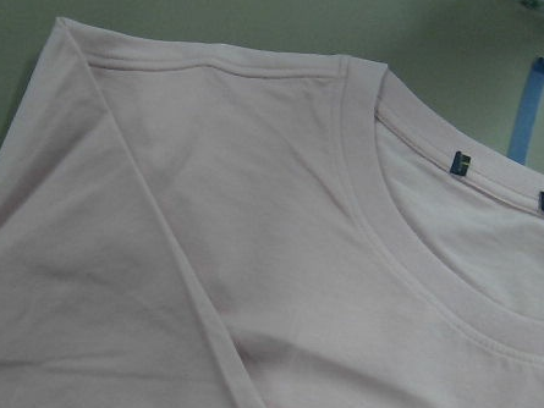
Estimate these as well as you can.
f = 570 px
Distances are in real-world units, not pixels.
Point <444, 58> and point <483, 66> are 0.9 inches apart.
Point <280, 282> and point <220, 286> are 1.0 inches apart.
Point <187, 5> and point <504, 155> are 6.6 inches apart.
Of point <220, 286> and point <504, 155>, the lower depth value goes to point <220, 286>.
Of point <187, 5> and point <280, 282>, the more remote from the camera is point <187, 5>.
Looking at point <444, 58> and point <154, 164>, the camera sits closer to point <154, 164>.
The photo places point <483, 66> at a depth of 11.9 inches.
